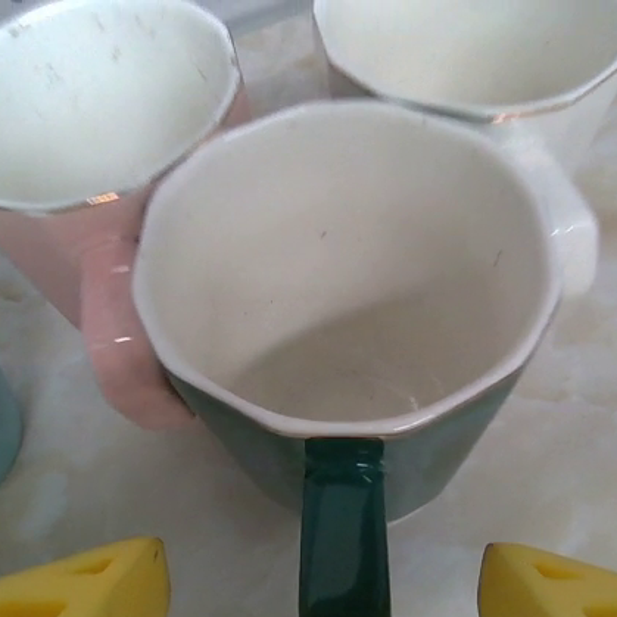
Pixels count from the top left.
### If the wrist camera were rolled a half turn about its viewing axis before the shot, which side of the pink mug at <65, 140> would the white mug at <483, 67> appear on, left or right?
Left

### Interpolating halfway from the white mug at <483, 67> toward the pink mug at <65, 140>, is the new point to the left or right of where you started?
Left

